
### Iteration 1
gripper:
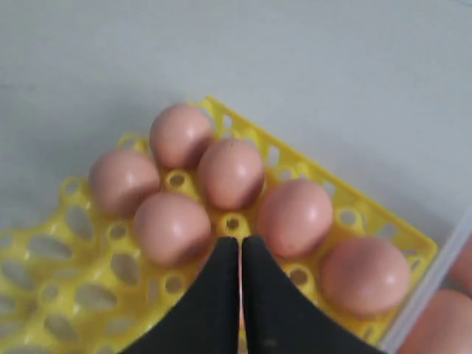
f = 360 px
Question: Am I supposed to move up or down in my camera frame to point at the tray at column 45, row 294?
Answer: Down, toward the tray at column 45, row 294.

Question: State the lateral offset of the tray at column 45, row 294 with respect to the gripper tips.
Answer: About 10.2 centimeters to the left.


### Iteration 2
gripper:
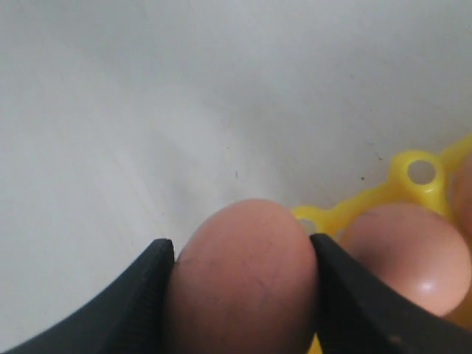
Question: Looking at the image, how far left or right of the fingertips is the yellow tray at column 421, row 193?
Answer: It comes to 6.5 centimeters to the right.

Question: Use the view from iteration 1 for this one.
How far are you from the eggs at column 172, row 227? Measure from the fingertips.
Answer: About 7.1 centimeters from the eggs at column 172, row 227.

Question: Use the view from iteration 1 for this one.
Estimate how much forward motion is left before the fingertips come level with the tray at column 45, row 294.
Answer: 6.0 centimeters in the pointing direction.

